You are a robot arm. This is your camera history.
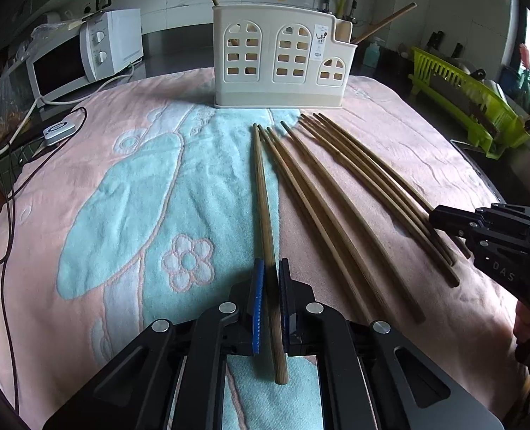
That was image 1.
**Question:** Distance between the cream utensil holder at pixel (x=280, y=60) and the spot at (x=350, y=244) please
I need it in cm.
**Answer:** 23.0 cm

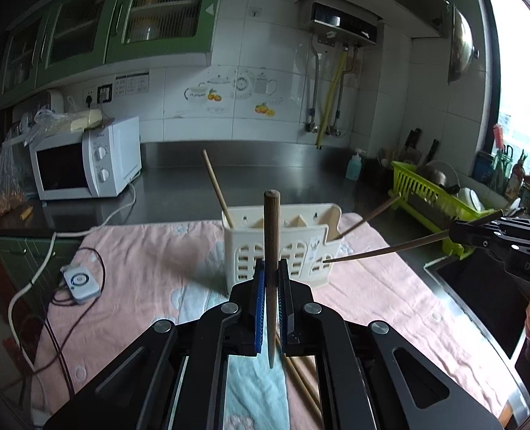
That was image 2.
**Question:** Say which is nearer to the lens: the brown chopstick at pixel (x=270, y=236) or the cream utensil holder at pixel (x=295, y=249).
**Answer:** Going with the brown chopstick.

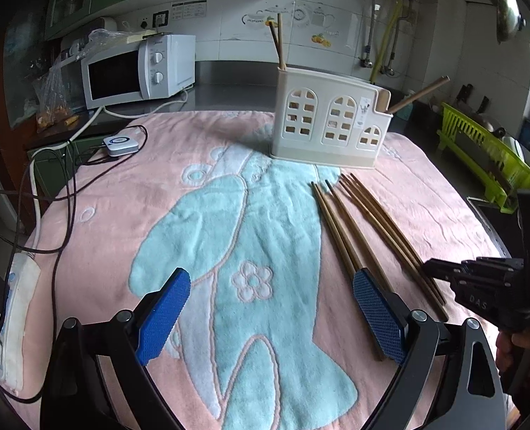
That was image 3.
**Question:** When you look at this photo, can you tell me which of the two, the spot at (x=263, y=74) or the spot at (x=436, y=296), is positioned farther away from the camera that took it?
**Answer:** Farther: the spot at (x=263, y=74)

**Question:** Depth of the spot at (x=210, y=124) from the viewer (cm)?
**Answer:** I'd say 43.7 cm.

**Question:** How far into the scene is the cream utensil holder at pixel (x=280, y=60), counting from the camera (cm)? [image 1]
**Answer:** The depth is 22.0 cm.

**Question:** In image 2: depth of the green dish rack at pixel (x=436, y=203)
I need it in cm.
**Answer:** Looks like 55.4 cm.

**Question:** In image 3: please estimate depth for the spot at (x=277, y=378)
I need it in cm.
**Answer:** I'd estimate 12.8 cm.

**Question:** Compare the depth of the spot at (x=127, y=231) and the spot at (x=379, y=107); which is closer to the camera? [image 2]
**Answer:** Should be the spot at (x=127, y=231).

